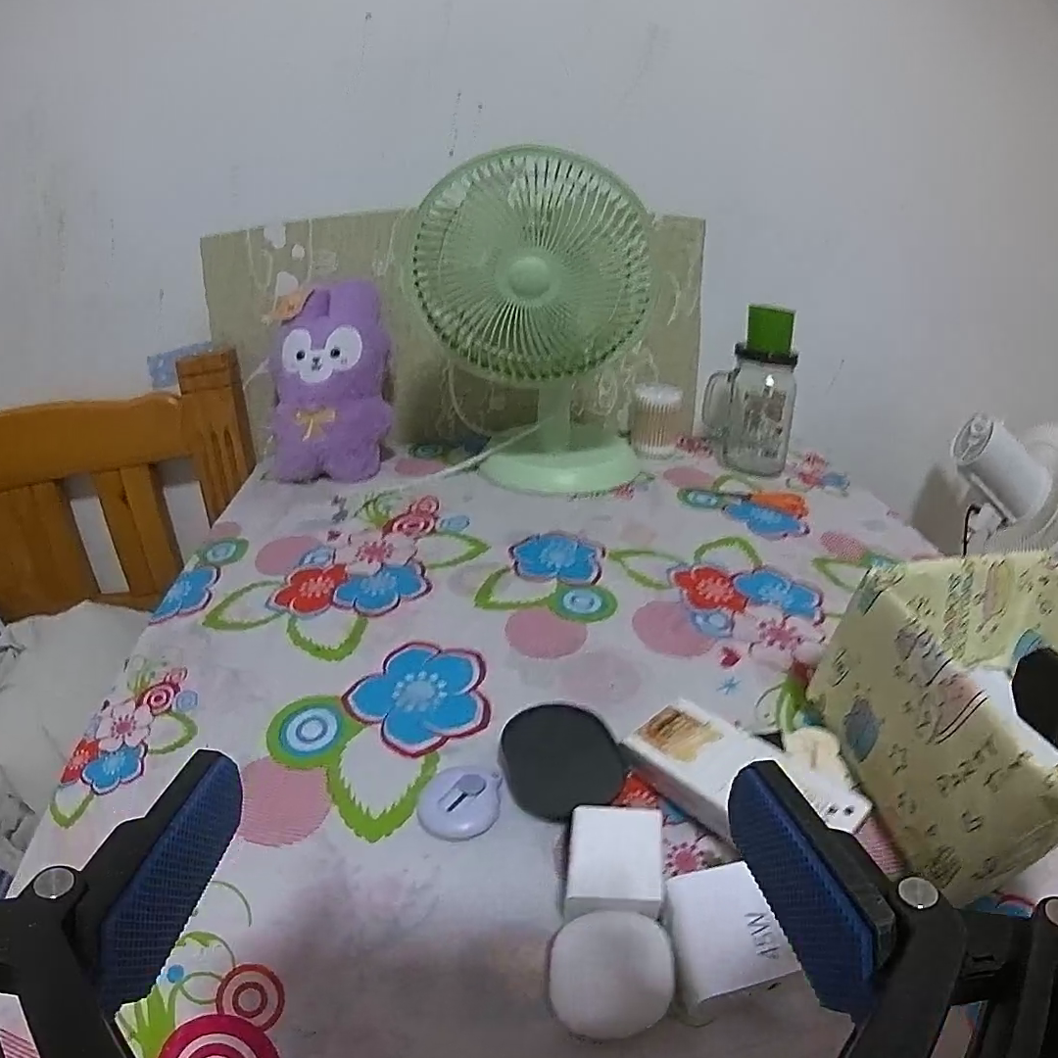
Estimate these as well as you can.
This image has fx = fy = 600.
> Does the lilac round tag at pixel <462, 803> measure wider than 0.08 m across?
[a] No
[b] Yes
[a] No
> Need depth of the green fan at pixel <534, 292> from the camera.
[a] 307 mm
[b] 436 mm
[b] 436 mm
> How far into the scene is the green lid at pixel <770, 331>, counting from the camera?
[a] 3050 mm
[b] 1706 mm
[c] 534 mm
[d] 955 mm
[c] 534 mm
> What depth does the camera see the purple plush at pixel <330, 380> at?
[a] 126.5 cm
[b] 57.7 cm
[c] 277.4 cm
[b] 57.7 cm
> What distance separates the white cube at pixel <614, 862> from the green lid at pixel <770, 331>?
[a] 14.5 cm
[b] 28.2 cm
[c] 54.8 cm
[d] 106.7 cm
[c] 54.8 cm
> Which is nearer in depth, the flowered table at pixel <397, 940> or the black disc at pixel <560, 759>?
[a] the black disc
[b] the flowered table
[b] the flowered table
